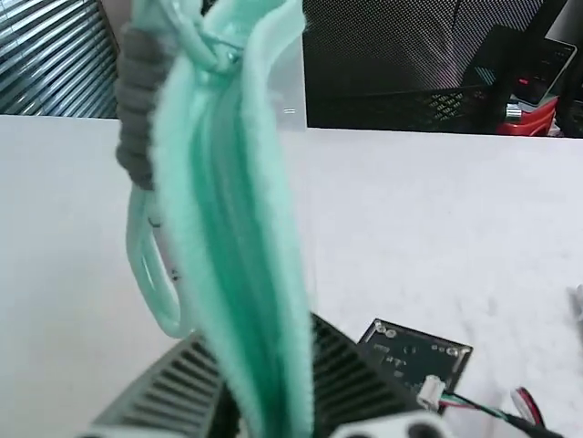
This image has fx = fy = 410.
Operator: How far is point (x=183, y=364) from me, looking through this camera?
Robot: The depth of point (x=183, y=364) is 0.143 m.
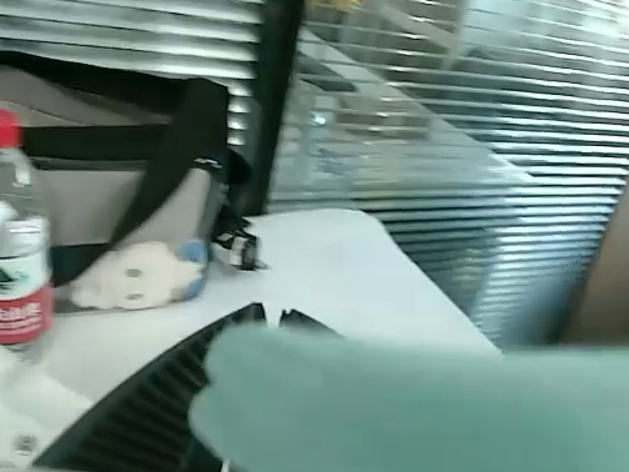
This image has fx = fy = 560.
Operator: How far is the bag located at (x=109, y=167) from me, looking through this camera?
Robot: The depth of the bag located at (x=109, y=167) is 0.468 m.
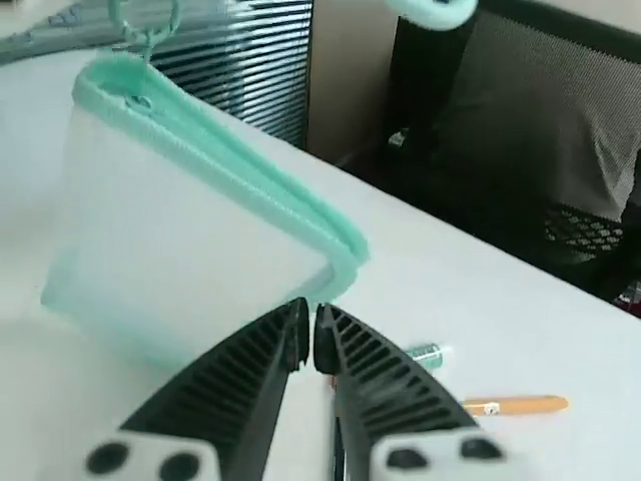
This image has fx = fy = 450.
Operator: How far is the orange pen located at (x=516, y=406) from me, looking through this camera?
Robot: The depth of the orange pen located at (x=516, y=406) is 0.347 m.
